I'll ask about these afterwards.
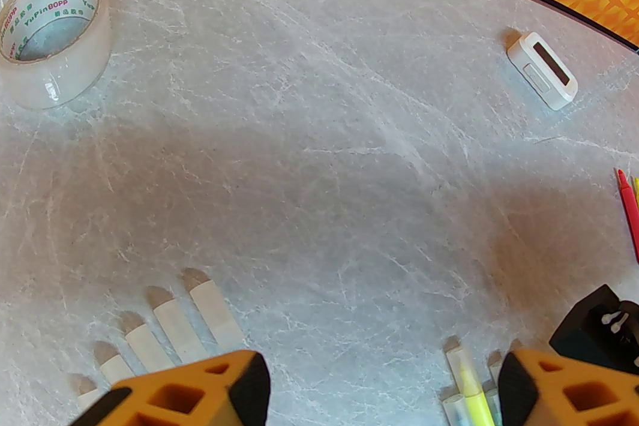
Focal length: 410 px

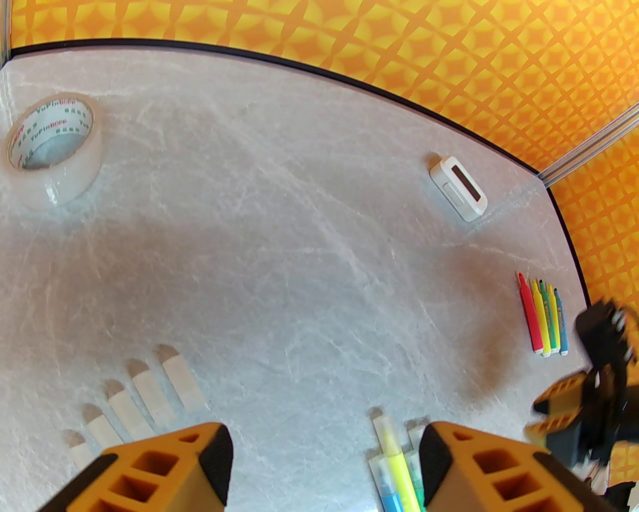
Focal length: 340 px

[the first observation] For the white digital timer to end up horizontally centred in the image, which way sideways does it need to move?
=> left
